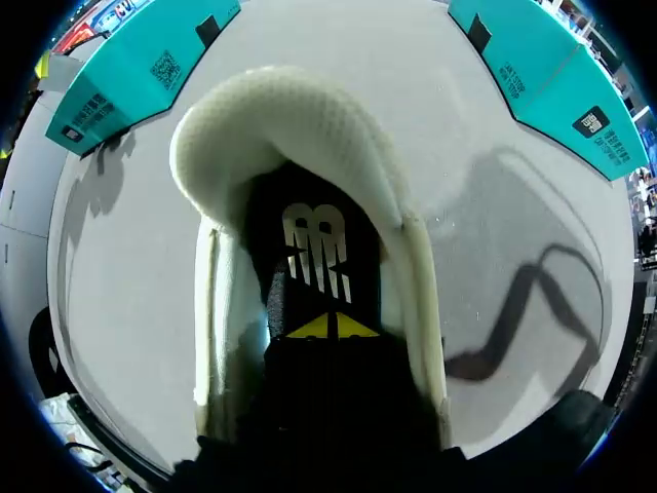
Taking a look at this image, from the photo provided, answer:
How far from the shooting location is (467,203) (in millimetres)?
142

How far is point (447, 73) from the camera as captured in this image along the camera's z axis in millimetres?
162

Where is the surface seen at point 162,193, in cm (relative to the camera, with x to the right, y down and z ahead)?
(-16.2, -4.1, 15.8)

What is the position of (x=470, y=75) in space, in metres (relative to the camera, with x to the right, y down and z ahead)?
(0.159, -0.187, 0.162)

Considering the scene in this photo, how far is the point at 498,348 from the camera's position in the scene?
12.4 centimetres

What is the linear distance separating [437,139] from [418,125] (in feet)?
0.064

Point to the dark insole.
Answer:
(319, 257)

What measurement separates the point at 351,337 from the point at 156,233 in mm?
191

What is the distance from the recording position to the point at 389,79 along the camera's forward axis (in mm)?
162

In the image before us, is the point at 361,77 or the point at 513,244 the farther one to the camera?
the point at 361,77

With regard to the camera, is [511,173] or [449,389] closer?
[449,389]

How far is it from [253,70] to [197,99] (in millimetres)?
70

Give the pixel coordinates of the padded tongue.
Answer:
(278,134)

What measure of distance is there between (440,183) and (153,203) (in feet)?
0.840

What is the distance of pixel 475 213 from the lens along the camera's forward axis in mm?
141

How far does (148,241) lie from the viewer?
0.152m

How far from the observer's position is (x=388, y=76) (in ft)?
0.534

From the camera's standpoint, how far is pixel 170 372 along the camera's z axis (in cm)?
13.2

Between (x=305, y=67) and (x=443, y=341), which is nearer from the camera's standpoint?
(x=443, y=341)
